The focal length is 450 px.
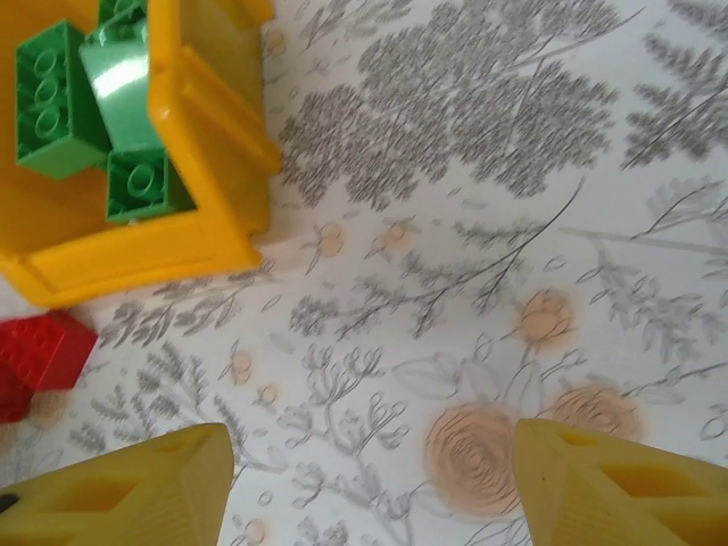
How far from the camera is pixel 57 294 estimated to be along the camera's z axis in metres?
0.199

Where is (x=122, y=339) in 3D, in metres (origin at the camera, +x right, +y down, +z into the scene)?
(-0.126, 0.034, 0.226)

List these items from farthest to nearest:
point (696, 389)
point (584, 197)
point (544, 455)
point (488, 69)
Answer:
point (488, 69) > point (584, 197) > point (696, 389) > point (544, 455)

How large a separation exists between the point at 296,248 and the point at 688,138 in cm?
15.9

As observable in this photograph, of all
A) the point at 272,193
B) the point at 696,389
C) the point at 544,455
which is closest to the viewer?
the point at 544,455

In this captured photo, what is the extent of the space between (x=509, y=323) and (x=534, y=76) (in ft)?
0.336

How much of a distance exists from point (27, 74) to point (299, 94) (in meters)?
0.126

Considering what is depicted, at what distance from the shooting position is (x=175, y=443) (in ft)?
0.264

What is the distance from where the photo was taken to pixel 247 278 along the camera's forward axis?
0.208m

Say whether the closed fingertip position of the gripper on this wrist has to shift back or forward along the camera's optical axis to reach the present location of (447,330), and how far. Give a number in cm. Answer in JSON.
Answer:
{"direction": "forward", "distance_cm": 7.9}

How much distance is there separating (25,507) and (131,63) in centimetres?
15.7

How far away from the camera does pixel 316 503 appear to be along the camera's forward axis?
0.175 metres

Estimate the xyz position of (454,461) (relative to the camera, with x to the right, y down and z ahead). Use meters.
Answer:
(0.032, 0.069, 0.162)

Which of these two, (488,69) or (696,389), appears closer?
(696,389)

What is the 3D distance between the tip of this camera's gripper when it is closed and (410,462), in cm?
8.3

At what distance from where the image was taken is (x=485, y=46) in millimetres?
192

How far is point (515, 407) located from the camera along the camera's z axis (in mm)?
159

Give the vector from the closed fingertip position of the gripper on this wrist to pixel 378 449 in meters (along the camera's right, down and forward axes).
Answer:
(0.003, 0.033, 0.079)

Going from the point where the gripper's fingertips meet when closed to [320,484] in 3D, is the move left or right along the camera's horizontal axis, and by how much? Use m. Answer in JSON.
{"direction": "left", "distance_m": 0.020}

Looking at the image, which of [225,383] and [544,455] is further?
[225,383]

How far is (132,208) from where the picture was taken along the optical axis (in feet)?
0.621

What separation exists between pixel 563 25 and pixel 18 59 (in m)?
0.245

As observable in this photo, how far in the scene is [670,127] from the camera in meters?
0.161

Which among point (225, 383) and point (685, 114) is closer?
point (685, 114)

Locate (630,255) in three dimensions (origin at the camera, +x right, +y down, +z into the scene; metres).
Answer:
(0.094, -0.006, 0.157)

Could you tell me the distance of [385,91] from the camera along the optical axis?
0.204m

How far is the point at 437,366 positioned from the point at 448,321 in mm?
18
